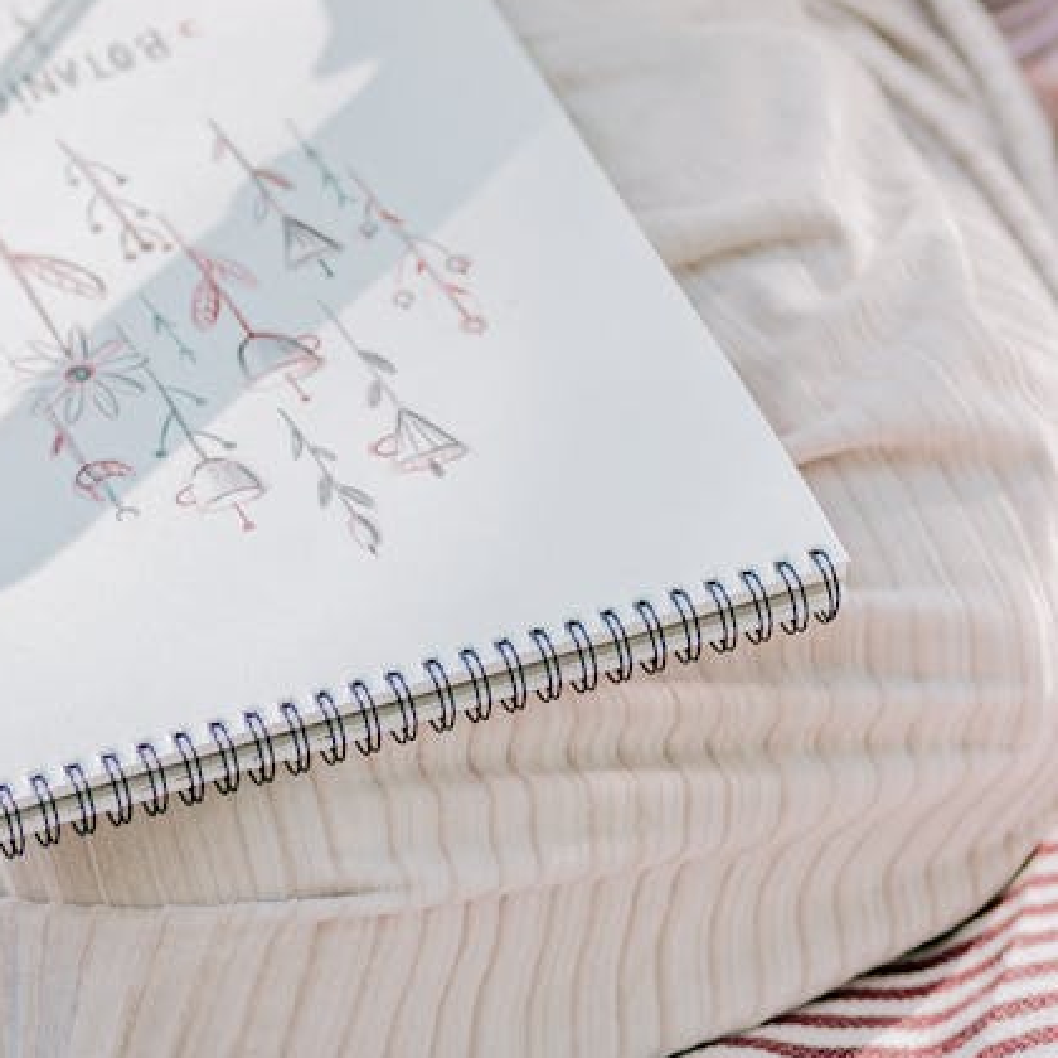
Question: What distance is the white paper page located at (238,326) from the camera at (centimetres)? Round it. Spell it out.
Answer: One hundred thirty-three centimetres

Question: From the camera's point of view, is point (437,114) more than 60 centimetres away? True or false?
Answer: True

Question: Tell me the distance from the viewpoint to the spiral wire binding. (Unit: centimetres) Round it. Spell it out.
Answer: One hundred twenty-six centimetres

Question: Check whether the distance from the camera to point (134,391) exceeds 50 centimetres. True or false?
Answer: True

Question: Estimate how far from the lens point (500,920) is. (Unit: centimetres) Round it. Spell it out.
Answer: One hundred thirty-one centimetres

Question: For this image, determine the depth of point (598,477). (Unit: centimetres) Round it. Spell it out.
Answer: One hundred twenty-eight centimetres

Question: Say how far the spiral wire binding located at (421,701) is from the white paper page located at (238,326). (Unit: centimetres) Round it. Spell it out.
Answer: Thirteen centimetres

